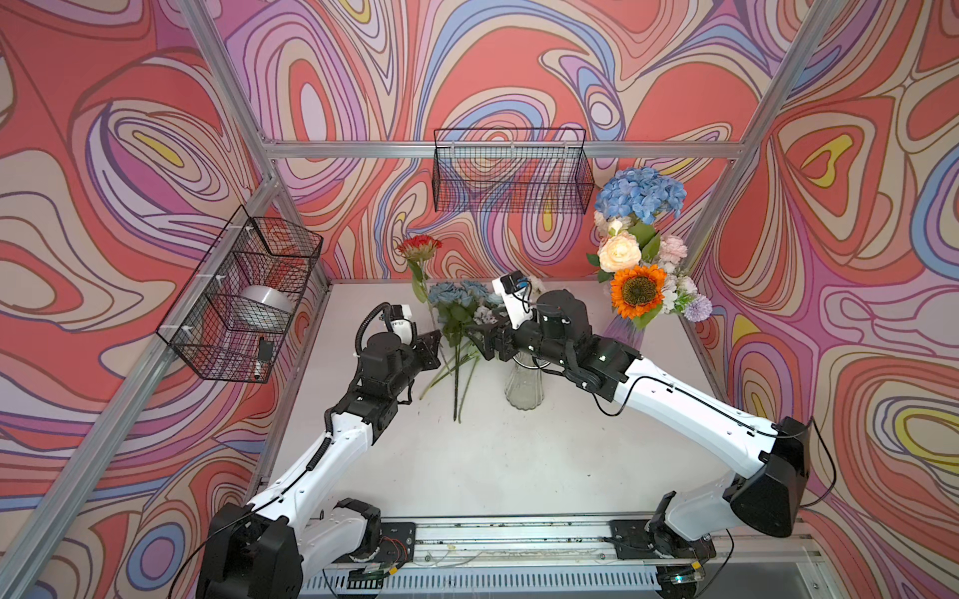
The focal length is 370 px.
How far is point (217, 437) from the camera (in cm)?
76.5
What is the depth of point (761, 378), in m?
0.888
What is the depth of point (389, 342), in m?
0.618
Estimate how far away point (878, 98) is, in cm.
62.7
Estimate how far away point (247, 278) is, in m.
0.819
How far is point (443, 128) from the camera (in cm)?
91.9
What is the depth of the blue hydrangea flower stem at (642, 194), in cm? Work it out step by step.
Real span ≈ 17.0 cm
Opposite edges: (601, 187), (682, 201)
Span in pixels = √((682 - 601)² + (201 - 187)²) = 82 px
Distance = focal length × real span / span in pixels = 370 × 17.0 / 82 = 76.7 cm
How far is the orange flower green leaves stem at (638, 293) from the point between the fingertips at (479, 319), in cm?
30.1
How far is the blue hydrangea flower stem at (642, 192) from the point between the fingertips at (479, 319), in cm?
42.9
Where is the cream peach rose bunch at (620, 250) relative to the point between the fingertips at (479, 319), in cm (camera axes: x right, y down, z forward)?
27.9, -13.8, 1.8
